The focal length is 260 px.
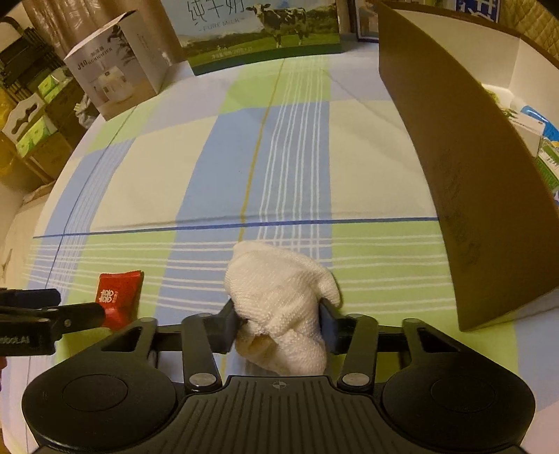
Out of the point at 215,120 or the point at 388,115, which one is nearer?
the point at 388,115

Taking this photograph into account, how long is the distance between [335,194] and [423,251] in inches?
3.43

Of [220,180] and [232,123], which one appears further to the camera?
[232,123]

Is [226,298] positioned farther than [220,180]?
No

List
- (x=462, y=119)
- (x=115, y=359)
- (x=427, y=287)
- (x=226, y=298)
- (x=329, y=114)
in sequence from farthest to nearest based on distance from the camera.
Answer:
1. (x=329, y=114)
2. (x=226, y=298)
3. (x=427, y=287)
4. (x=462, y=119)
5. (x=115, y=359)

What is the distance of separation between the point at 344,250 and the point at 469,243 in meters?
0.093

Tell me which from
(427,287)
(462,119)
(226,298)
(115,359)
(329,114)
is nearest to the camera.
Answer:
(115,359)

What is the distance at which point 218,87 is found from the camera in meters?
0.357

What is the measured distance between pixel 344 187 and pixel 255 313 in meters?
0.146

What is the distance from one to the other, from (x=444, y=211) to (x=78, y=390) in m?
0.227

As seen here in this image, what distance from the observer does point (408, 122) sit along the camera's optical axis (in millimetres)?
228

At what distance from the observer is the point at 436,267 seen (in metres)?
0.170

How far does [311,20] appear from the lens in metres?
0.299

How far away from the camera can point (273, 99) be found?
1.005 ft

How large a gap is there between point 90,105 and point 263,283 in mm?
1158

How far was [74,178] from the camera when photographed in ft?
1.138

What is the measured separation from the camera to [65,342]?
202 millimetres

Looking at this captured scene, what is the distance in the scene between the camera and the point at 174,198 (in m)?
0.257

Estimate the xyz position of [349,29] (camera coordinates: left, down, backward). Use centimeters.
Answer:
(-13.8, -41.8, -37.4)

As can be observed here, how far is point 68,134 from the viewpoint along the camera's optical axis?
0.756 metres

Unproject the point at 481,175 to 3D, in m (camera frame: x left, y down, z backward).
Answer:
(-0.112, -0.037, -0.109)

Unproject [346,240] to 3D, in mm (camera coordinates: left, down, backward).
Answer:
(-52, -2, -197)

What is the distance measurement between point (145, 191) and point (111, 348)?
0.250 metres
